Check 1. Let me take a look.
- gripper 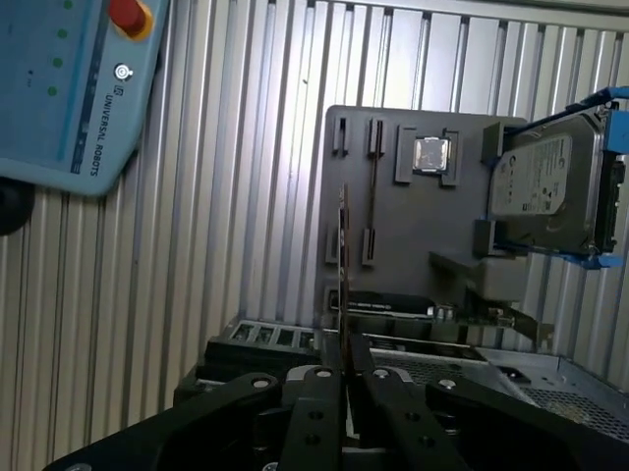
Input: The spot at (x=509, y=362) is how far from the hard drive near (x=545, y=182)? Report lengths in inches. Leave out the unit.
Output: 7.9
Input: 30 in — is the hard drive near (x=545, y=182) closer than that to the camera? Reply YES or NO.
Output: YES
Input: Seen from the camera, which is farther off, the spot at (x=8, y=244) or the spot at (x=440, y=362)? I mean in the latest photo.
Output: spot at (x=8, y=244)
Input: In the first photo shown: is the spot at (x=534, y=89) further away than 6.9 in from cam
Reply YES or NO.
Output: YES
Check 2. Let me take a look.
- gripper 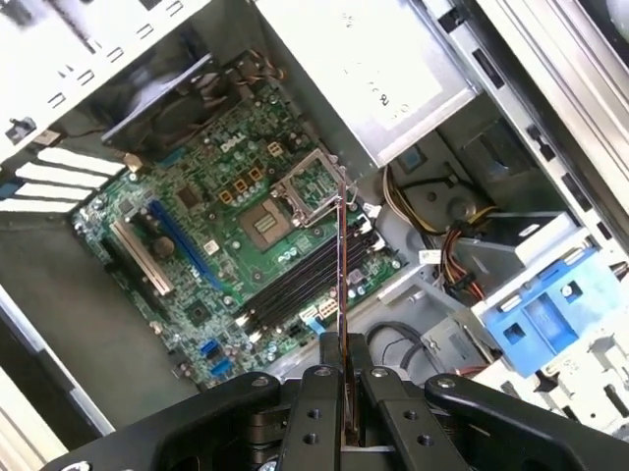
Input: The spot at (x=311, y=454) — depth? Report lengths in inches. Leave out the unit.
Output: 2.9
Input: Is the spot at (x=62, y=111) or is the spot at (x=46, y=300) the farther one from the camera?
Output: spot at (x=46, y=300)
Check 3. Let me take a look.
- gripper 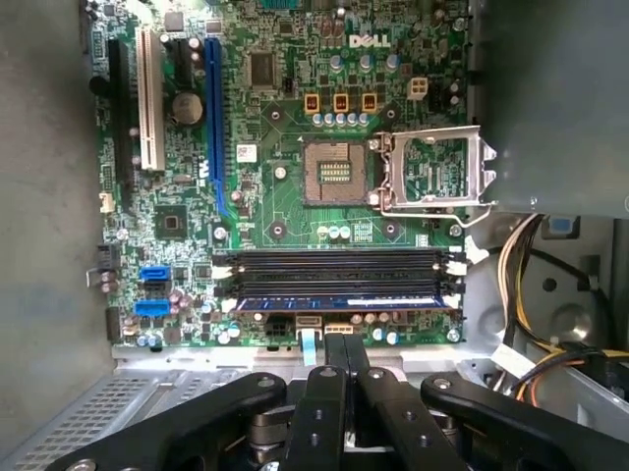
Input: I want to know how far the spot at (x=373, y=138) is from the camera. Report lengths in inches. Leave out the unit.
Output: 9.9
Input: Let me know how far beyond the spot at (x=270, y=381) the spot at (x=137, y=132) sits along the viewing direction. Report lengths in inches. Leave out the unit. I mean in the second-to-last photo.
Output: 6.1
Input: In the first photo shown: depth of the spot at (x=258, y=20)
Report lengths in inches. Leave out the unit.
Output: 15.4
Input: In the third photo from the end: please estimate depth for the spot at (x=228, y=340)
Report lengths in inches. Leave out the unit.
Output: 11.1
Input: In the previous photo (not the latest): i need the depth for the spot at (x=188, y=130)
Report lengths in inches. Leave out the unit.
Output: 12.6
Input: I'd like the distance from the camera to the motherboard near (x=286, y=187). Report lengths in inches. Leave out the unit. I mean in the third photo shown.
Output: 10.1
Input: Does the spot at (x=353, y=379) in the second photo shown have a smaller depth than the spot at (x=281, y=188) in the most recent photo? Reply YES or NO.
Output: YES
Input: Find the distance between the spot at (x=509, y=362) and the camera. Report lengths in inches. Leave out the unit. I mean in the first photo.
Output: 15.7
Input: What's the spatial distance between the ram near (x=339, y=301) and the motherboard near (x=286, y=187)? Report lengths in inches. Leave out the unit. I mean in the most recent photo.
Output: 3.2
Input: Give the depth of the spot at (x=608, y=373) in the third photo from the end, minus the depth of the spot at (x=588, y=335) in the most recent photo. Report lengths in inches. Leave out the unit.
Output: 5.5
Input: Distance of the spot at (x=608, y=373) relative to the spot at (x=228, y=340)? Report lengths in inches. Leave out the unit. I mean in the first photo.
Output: 16.0
